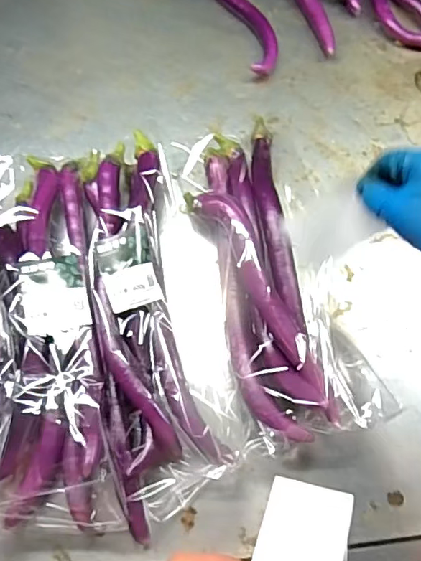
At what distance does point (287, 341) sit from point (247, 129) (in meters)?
0.30

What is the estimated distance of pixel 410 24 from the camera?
0.72 m

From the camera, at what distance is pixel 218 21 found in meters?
0.72

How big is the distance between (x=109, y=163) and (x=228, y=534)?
0.40m

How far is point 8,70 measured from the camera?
695 millimetres

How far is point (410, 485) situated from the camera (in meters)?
0.50

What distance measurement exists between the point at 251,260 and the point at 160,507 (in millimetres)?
251

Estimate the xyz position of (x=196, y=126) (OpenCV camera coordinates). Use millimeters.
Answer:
(-18, -200, 661)

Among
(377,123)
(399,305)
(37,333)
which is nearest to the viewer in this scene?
(37,333)

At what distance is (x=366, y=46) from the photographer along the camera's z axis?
0.71m

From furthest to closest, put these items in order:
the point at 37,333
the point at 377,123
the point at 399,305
the point at 377,123 > the point at 399,305 > the point at 37,333

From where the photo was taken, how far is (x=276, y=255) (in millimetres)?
547

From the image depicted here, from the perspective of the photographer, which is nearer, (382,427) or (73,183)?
(382,427)

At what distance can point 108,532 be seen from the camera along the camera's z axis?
1.592ft

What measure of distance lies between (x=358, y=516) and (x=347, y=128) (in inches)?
17.78

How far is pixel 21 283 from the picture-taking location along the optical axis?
0.52m

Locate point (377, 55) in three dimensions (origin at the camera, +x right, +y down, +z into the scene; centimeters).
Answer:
(23.2, -31.3, 70.3)

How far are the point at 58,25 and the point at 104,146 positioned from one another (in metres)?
0.23

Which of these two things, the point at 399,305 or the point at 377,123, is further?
the point at 377,123

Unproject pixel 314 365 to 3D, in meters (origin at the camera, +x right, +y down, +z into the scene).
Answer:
(0.096, 0.079, 0.478)

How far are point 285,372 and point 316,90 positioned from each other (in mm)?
399

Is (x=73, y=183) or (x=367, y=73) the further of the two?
(x=367, y=73)

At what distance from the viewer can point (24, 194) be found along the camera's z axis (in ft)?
1.98
